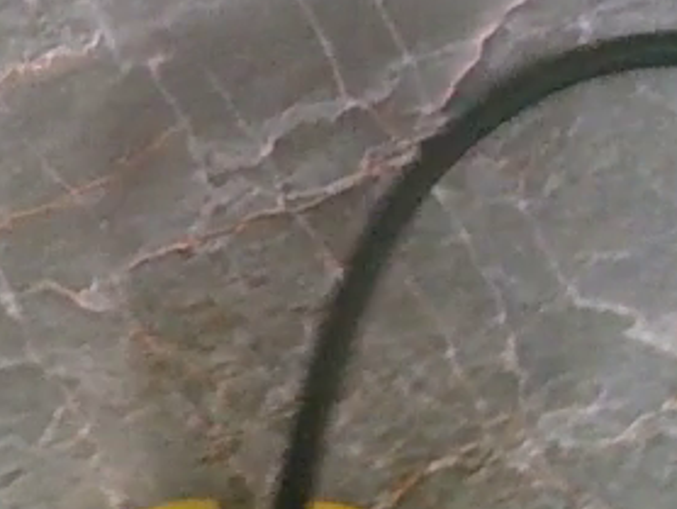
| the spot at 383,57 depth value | 8.7 centimetres |
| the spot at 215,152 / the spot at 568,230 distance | 3.4 centimetres |
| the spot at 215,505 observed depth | 8.9 centimetres |
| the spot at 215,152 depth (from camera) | 8.8 centimetres |
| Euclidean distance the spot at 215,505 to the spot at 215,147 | 3.3 centimetres |
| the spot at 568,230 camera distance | 9.0 centimetres |
